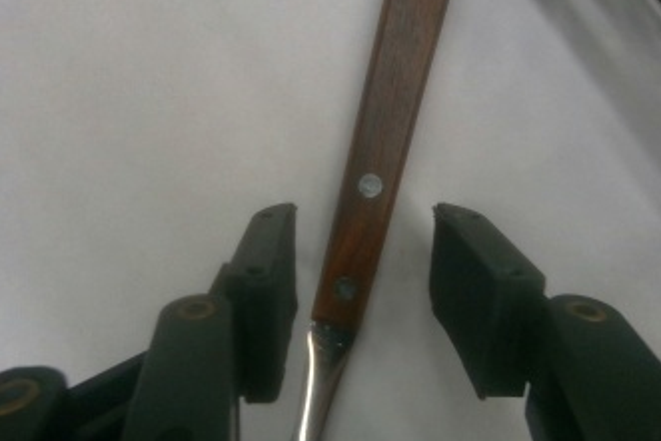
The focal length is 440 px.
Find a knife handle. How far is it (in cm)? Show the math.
Location: (374, 172)
Edge pixels: (353, 136), (407, 151)
Size in pixels = sqrt((407 - 353)**2 + (151 - 136)**2) = 56 px
Physical size ~ 1.4 cm
Distance from the camera = focal length * physical size / size in pixels = 440 * 1.4 / 56 = 11.0 cm
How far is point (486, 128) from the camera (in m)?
0.118
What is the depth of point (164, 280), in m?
0.123
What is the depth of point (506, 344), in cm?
7.1
